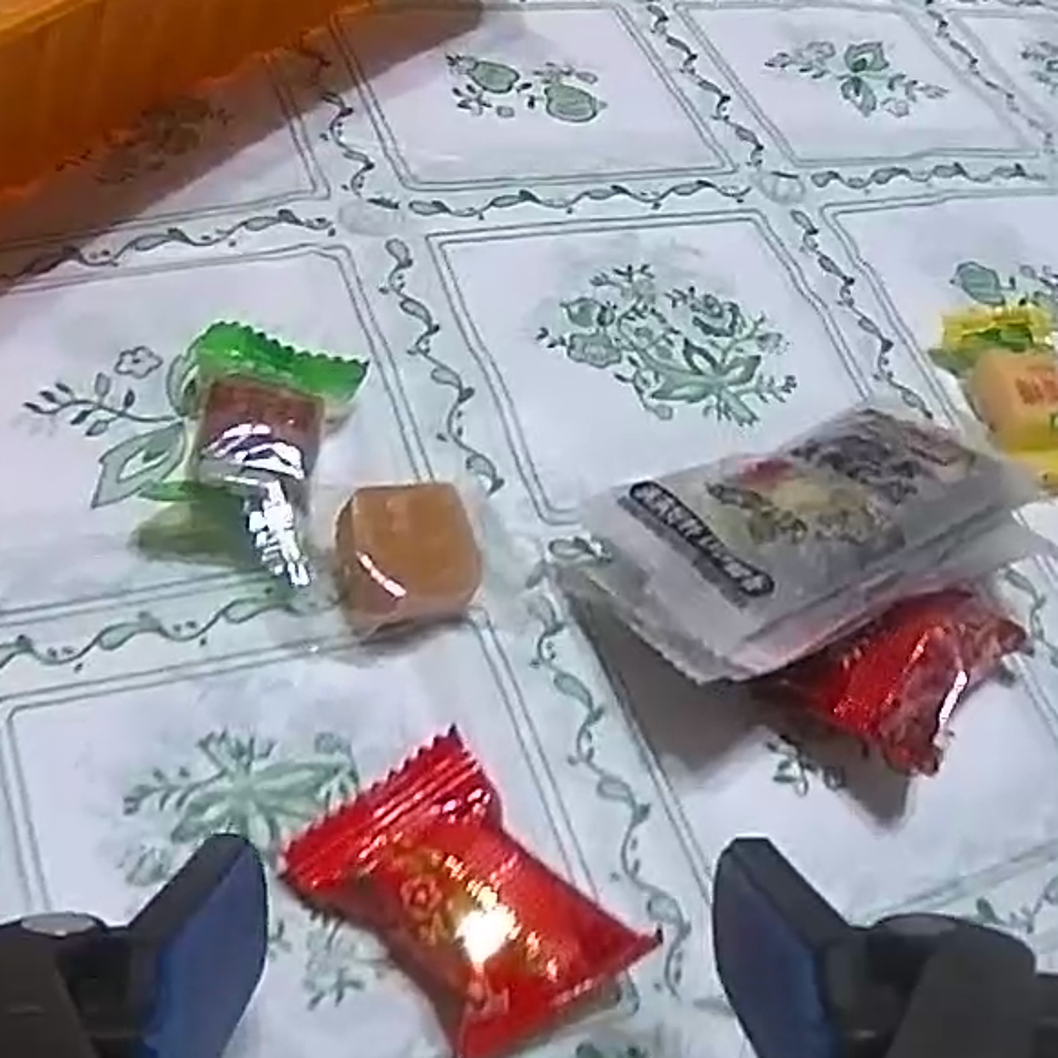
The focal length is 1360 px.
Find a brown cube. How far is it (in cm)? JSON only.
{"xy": [403, 547], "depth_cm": 22.0}
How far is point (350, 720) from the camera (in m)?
0.218
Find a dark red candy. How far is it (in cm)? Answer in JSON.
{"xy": [896, 680], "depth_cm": 22.6}
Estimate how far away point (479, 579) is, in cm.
23.8
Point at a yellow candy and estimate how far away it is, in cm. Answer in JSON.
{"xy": [1035, 394], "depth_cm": 28.1}
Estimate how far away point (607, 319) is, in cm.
28.1
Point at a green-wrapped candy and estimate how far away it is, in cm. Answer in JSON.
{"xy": [250, 437], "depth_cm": 23.0}
